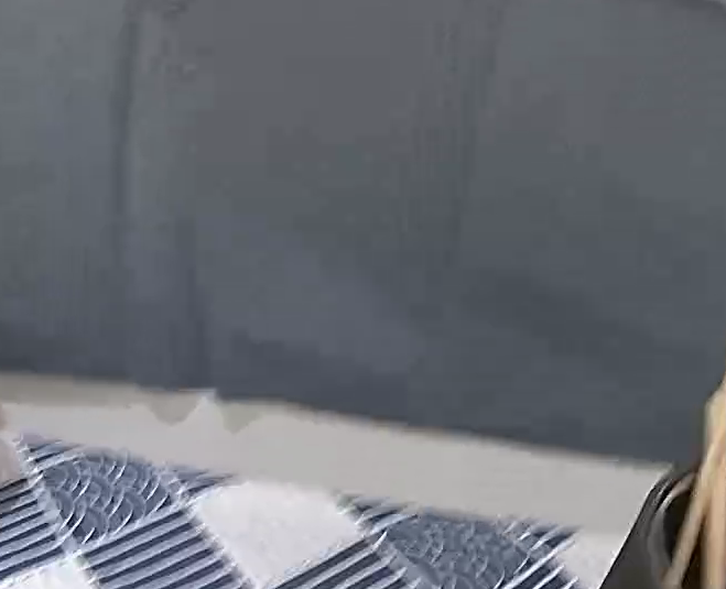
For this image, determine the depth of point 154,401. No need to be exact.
Around 46 centimeters.

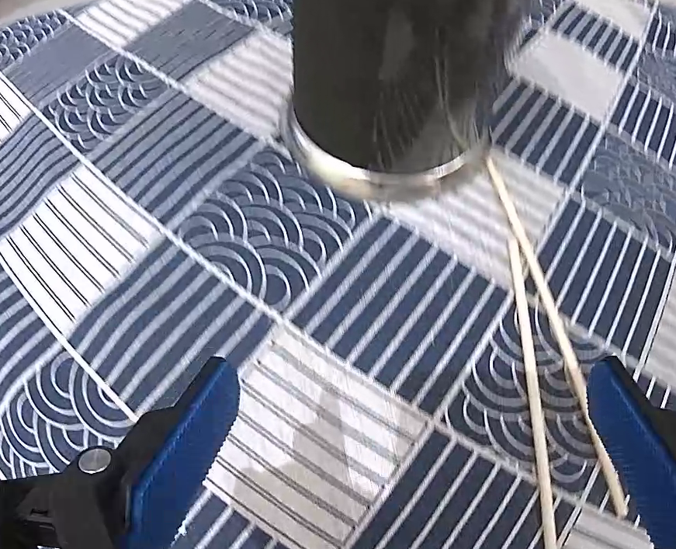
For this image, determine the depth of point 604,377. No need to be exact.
Around 10 centimeters.

